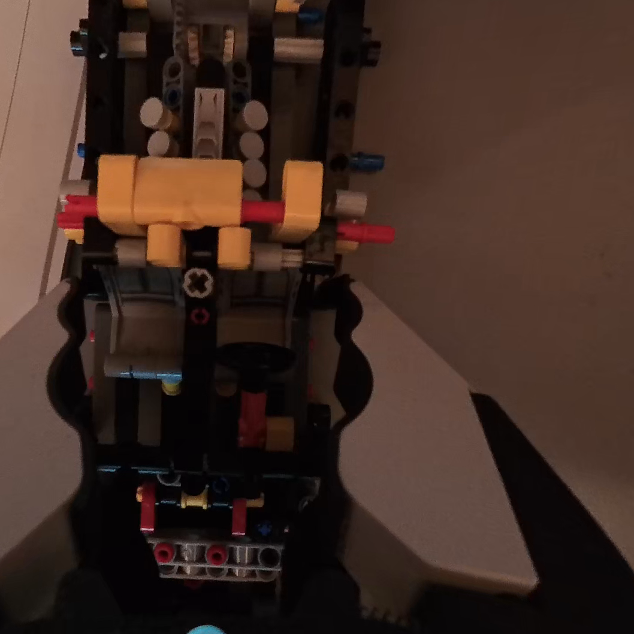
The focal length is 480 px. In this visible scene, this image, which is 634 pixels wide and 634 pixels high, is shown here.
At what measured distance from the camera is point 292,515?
145 mm

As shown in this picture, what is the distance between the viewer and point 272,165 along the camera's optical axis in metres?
0.168

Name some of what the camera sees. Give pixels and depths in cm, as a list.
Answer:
- Lego Technic chassis (220, 132): 12.5 cm
- counter (545, 244): 18.6 cm

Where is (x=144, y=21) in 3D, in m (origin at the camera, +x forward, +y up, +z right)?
(0.153, 0.099, -0.059)

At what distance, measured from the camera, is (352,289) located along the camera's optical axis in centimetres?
12.8

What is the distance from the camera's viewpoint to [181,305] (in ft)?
0.452

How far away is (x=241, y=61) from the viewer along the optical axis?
13.9 cm

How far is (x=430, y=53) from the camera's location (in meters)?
0.179

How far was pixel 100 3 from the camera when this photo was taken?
139mm

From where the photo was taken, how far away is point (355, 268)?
175 millimetres

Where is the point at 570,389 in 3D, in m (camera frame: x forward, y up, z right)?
(0.188, -0.025, 0.082)

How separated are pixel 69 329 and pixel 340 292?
72 millimetres
